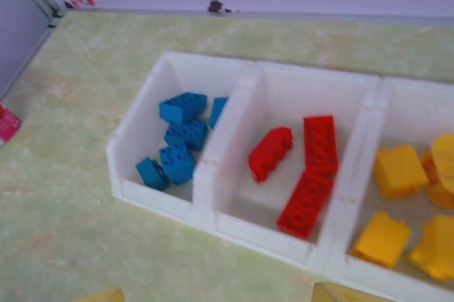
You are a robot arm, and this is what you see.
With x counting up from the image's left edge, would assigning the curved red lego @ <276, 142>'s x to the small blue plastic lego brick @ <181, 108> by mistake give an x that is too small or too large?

too large

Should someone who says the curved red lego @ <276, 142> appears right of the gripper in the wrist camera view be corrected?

no

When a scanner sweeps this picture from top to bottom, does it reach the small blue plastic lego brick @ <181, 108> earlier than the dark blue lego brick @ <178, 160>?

yes

